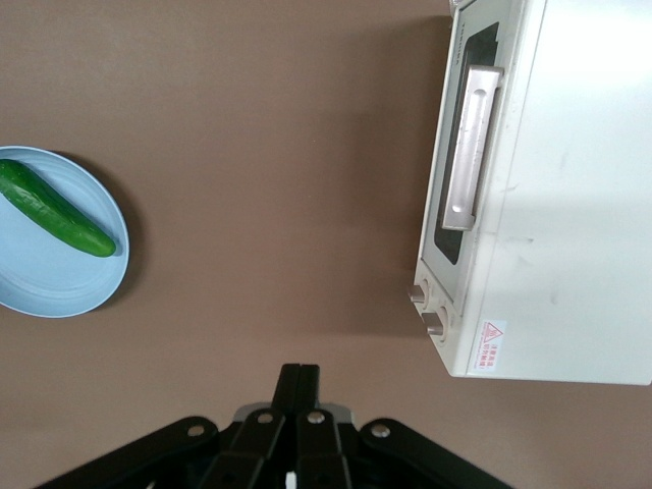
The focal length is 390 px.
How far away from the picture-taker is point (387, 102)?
0.487 metres

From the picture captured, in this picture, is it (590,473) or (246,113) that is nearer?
(246,113)

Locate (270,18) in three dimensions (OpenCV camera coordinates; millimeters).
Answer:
(-70, -264, 453)

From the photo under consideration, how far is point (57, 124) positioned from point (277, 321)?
1.242 feet

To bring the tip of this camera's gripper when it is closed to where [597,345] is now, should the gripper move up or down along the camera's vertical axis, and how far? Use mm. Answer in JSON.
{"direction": "down", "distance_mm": 42}

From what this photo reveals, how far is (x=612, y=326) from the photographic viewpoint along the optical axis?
0.361m

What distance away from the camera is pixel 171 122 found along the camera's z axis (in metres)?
0.483

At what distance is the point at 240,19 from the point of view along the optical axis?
45.2cm

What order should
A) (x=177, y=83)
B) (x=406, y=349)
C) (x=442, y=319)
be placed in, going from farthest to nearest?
1. (x=406, y=349)
2. (x=177, y=83)
3. (x=442, y=319)

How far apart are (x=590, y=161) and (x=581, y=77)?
0.213 ft

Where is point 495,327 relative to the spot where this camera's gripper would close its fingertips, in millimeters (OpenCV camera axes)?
(161, 22, 204)

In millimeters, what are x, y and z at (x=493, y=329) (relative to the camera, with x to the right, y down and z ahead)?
(150, 78, 360)

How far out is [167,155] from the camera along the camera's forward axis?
0.495 metres

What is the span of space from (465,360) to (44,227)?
1.675 feet

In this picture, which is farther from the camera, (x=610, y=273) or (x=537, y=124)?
(x=610, y=273)

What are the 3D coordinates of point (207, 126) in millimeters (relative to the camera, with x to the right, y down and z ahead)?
(-153, -147, 487)

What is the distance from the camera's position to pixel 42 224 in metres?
0.477

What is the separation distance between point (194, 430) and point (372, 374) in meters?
0.539

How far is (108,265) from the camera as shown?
0.528 metres

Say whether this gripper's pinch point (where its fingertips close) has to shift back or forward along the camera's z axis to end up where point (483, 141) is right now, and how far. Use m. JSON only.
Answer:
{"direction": "forward", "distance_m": 0.164}

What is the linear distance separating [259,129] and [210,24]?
0.129 metres

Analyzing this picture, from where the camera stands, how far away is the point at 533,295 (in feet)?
1.143

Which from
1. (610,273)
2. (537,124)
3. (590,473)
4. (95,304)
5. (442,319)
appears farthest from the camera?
(590,473)

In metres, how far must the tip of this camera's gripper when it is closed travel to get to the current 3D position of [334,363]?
0.464

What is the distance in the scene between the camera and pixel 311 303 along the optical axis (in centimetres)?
56.7

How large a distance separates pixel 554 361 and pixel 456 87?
11.71 inches

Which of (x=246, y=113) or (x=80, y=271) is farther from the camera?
(x=80, y=271)
